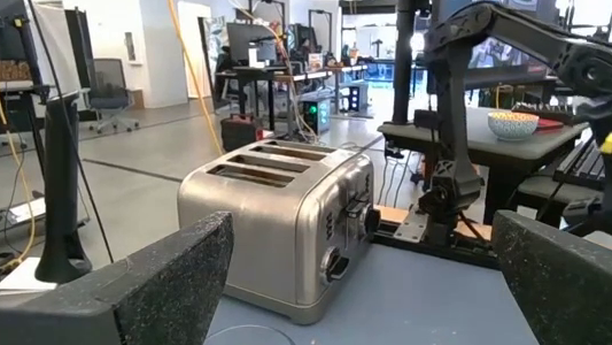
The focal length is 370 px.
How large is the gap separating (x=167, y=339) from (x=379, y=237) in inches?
29.31

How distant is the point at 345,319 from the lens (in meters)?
0.565

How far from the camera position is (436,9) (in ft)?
2.890

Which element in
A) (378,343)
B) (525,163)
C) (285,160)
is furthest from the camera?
(525,163)

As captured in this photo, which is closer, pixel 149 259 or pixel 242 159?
pixel 149 259

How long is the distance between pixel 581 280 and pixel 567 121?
1.352 meters

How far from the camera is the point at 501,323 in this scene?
0.551 m

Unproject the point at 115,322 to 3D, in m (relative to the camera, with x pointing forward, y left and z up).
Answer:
(0.061, 0.030, -0.024)

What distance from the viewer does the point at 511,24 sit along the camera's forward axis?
514 mm

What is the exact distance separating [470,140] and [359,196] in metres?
0.519

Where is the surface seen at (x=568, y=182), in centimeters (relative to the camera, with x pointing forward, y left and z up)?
(97.6, -73.1, -2.7)

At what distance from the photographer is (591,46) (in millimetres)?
432

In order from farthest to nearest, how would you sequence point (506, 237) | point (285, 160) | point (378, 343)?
point (285, 160)
point (378, 343)
point (506, 237)

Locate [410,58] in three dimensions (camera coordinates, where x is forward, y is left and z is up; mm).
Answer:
(1122, -324, 352)

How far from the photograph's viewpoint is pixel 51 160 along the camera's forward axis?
229.4cm

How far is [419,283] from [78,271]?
8.365 feet

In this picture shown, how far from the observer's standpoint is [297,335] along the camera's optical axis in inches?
20.99

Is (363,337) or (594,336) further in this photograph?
(363,337)

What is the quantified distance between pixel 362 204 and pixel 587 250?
0.598 m

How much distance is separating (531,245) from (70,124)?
8.174 feet

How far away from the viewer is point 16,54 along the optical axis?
8.474 feet

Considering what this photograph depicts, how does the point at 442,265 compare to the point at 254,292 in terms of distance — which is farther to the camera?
the point at 442,265

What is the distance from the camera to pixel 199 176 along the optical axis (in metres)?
0.594
